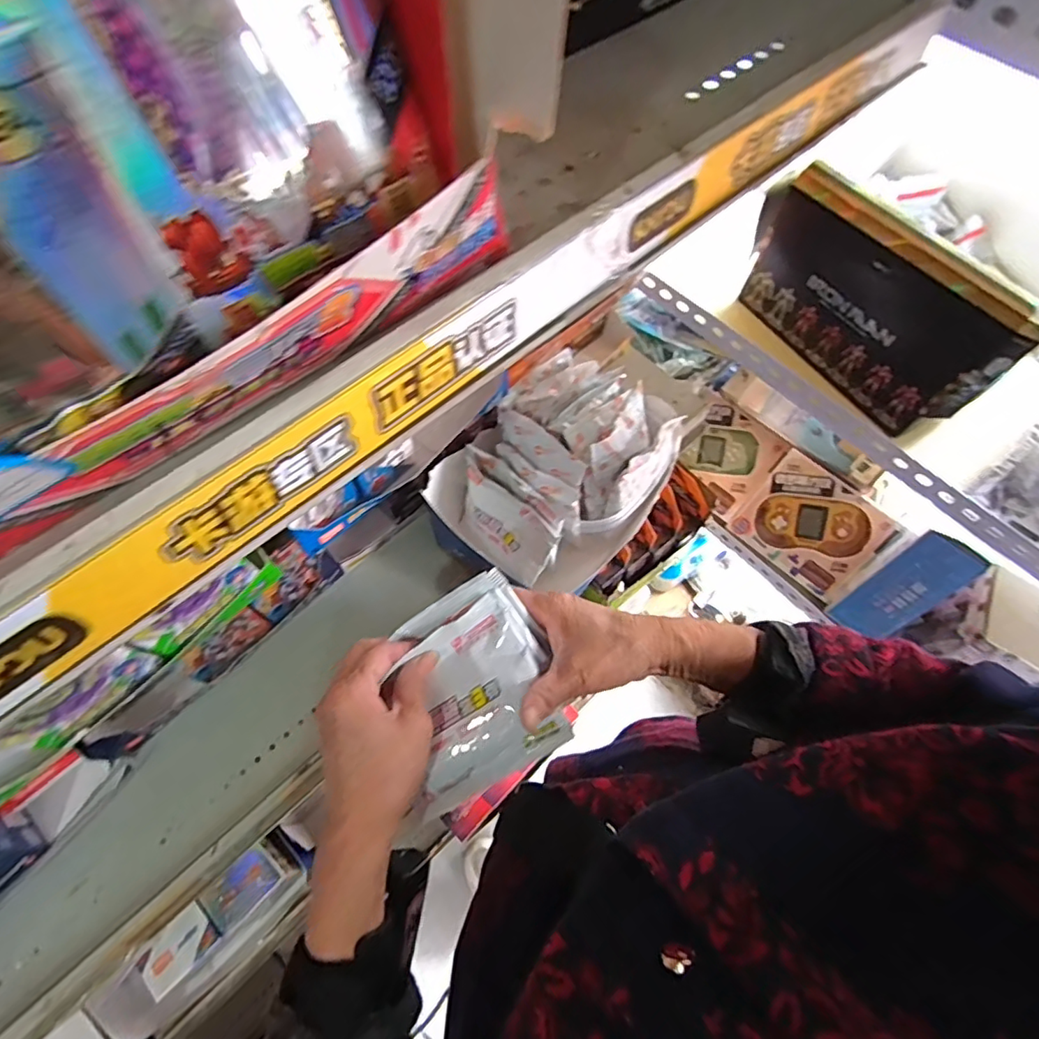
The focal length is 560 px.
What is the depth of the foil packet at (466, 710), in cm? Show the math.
Opposite edges: (412, 813), (569, 723)
Actual span ≈ 11.4 cm
Span in the image = √((569 - 412)² + (813 - 723)²) = 181 px
Depth = focal length × actual span / span in the image = 560 × 11.4 / 181 = 35.3 cm
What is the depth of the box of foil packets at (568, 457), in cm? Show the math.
Opposite edges: (639, 381), (471, 563)
Actual span ≈ 23.4 cm
Span in the image = √((639 - 471)² + (563 - 381)²) = 248 px
Depth = focal length × actual span / span in the image = 560 × 23.4 / 248 = 52.8 cm
